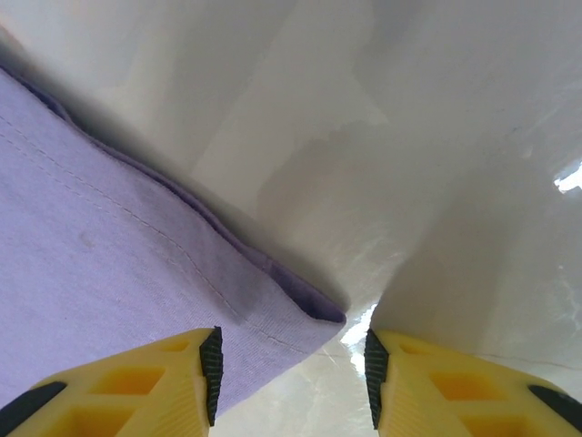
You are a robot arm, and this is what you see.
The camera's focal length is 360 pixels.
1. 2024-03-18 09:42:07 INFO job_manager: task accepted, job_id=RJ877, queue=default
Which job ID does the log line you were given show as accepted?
The accepted job ID is RJ877.
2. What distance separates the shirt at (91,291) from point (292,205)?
roughly 8 cm
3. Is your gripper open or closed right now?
It's open.
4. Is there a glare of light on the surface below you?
Yes, there is.
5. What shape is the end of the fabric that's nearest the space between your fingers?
A pointed corner.
